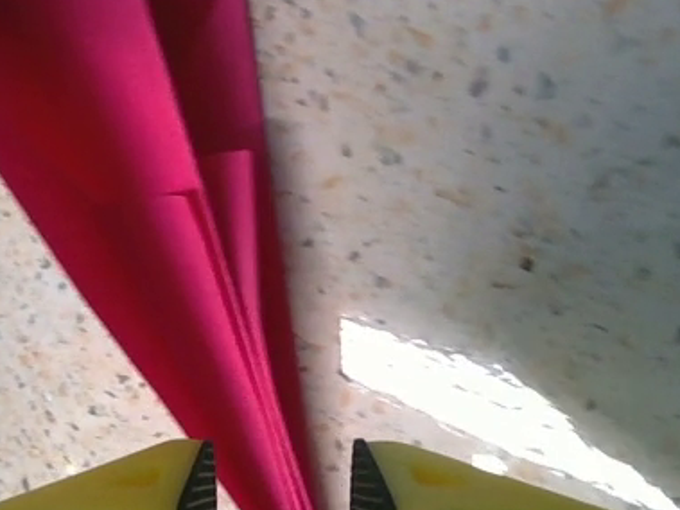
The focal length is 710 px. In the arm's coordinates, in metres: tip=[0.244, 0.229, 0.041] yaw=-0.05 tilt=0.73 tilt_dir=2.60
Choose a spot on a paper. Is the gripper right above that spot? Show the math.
Paper: at (85, 43)
Going straight down, the gripper lands at: (409, 391)
Offset right in the picture ≈ -0.068 m
Offset up in the picture ≈ 0.062 m
Picture right, in the arm's axes = (cos(yaw), sin(yaw)) = (cos(-0.05), sin(-0.05)) = (0.999, -0.050)
Picture up, in the arm's axes = (-sin(yaw), cos(yaw)) = (0.050, 0.999)
Move = offset right * picture right + offset up * picture up = -0.068 * (0.999, -0.050) + 0.062 * (0.050, 0.999) = (-0.065, 0.065) m
New position = tip + move = (0.244, 0.229) + (-0.065, 0.065) = (0.179, 0.294) m
Distance to move = sqrt((-0.065)^2 + 0.065^2) = 0.092 m
Lined up (within 0.02 m)? 0.092 >= 0.02, so no
